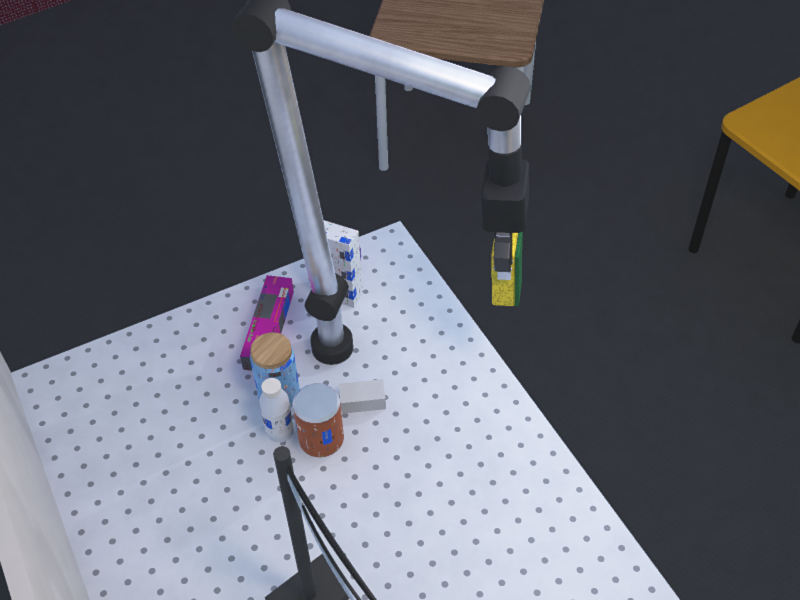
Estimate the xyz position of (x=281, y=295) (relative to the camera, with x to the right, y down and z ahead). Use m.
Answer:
(-0.211, -0.008, 1.845)

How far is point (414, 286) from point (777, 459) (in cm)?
109.7

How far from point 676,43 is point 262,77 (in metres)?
2.464

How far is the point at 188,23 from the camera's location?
141.95 inches

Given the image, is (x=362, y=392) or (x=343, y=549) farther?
(x=362, y=392)

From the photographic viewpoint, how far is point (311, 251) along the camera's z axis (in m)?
1.596

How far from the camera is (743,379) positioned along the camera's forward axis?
2.599 meters

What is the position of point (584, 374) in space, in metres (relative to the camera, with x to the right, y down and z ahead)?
(0.465, 0.188, 2.617)

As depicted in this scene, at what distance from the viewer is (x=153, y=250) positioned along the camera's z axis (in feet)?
9.572

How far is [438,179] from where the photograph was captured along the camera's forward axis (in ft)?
10.110

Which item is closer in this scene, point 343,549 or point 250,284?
point 343,549

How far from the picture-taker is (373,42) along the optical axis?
4.239 ft

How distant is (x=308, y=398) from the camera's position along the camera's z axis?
5.305 ft

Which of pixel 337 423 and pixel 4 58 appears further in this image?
pixel 4 58

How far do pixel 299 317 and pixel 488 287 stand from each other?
1.036m

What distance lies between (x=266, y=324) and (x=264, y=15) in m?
0.659

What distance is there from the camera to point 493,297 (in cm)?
151.6
